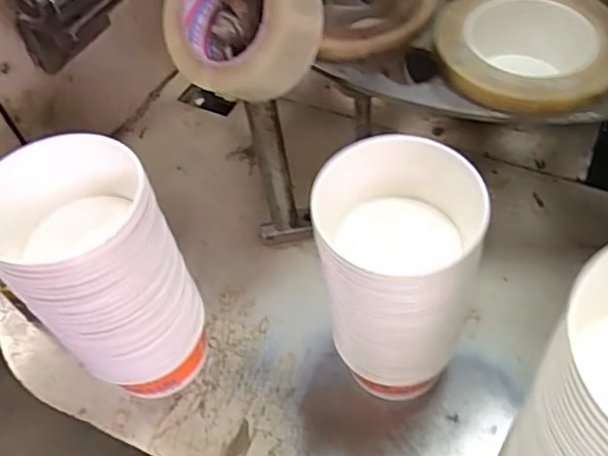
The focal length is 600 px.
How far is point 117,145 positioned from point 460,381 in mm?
375

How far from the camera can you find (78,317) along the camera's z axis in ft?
1.467

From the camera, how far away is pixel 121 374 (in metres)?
0.523

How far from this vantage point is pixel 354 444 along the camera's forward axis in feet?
1.784

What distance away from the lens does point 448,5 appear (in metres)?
0.556

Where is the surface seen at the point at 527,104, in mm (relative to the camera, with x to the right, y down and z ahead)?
(183, -101, 479)

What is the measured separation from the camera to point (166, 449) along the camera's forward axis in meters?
0.564

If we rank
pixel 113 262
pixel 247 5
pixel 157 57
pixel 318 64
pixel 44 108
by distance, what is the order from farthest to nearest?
pixel 157 57
pixel 44 108
pixel 318 64
pixel 247 5
pixel 113 262

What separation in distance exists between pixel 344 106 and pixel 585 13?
342mm

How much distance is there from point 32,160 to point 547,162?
554 mm

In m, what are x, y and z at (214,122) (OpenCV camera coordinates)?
(-0.116, -0.138, 0.809)

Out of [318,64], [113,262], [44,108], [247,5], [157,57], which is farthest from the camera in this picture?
[157,57]

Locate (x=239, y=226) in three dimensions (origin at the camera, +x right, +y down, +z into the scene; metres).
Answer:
(-0.073, -0.002, 0.707)

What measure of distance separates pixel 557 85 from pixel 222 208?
1.321 ft

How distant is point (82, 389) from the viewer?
0.608m

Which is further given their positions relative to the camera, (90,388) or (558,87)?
(90,388)

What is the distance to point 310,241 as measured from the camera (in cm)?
67.9

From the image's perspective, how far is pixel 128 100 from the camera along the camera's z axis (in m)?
0.805

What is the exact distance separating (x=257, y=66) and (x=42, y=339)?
384mm

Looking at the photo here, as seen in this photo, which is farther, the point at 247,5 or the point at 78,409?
the point at 78,409

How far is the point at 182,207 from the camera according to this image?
2.393 ft

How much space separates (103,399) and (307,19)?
40.0cm

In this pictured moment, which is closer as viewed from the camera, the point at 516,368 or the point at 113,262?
the point at 113,262
